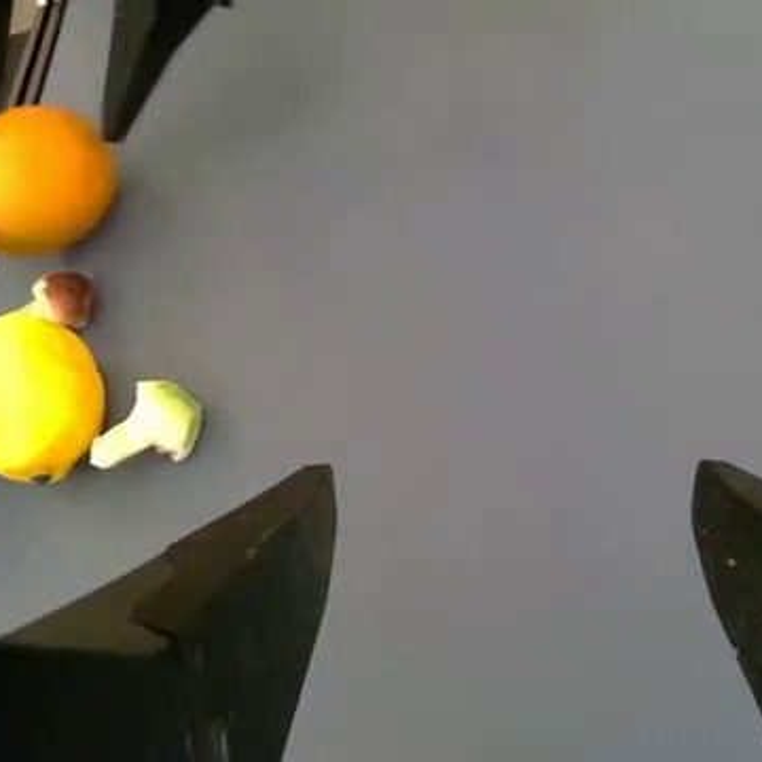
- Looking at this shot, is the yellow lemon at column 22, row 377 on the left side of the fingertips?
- Yes
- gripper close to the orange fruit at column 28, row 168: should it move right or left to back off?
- Right
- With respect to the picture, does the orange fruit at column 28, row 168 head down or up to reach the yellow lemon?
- Down
